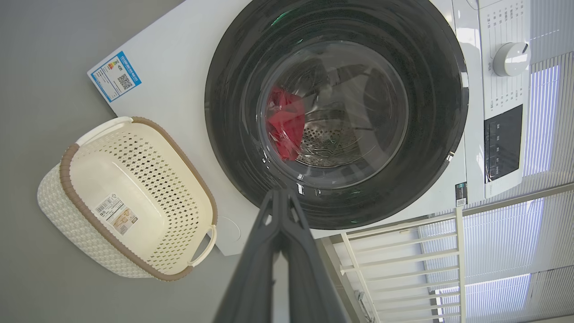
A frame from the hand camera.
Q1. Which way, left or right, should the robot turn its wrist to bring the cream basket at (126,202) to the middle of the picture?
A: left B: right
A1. A

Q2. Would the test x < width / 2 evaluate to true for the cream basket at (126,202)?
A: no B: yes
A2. B

